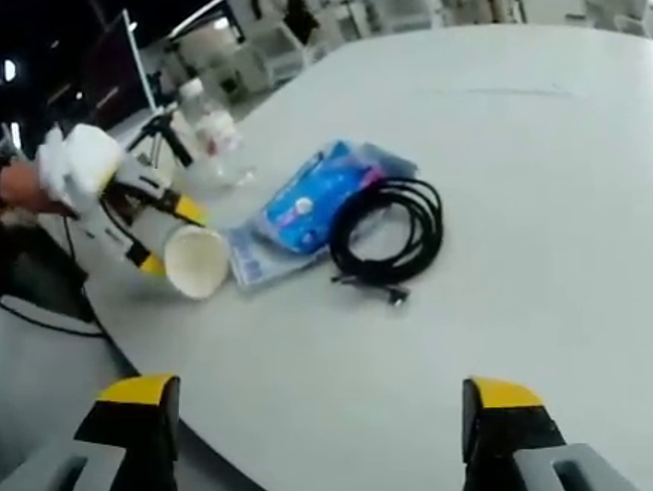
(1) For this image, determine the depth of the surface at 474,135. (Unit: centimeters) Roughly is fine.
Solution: about 35 centimeters
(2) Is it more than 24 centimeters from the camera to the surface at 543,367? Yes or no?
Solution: no
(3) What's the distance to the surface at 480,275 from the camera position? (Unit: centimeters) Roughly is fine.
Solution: about 22 centimeters
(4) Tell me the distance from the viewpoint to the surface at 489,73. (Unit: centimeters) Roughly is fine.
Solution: about 46 centimeters
